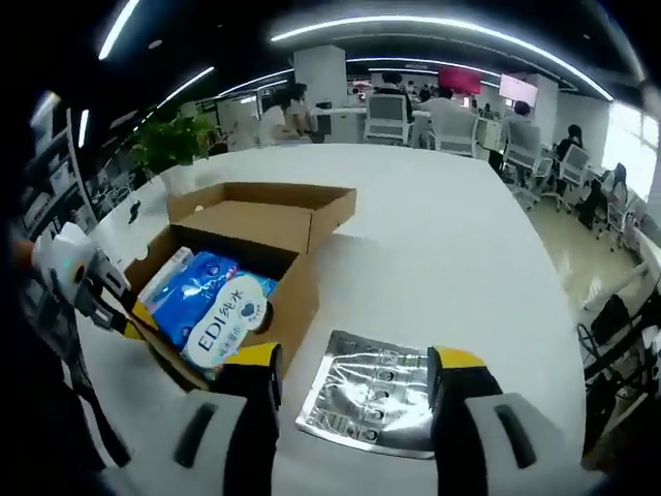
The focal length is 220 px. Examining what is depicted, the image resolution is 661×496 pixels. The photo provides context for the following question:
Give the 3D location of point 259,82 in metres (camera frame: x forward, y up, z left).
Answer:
(3.783, 4.114, 2.064)

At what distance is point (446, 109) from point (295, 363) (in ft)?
8.20

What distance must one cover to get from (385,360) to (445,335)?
7.8 cm

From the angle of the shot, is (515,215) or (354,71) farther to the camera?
(354,71)

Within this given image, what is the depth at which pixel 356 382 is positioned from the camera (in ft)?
0.64

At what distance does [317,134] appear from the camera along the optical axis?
276.5 cm

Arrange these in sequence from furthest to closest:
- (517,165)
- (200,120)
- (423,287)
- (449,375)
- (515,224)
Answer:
(517,165), (200,120), (515,224), (423,287), (449,375)

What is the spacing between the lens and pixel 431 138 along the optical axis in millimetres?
2145

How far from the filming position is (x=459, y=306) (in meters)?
0.25

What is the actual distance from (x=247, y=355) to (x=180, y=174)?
85.8 cm

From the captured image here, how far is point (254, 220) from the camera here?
0.29 m

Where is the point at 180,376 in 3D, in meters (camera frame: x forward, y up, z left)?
(0.184, -0.161, 0.211)

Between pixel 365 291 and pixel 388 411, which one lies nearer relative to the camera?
pixel 388 411

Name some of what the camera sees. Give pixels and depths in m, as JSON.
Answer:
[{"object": "silver foil pouch", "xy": [373, 397], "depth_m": 0.180}, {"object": "broad white table", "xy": [434, 239], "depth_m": 0.357}, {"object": "shoe box", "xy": [263, 222], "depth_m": 0.290}]

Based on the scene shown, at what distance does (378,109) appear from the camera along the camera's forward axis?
1.92 metres

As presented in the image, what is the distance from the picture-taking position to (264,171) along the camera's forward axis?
28.24 inches

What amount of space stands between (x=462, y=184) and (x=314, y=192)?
438 mm

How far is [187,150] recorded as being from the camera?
56.7 centimetres
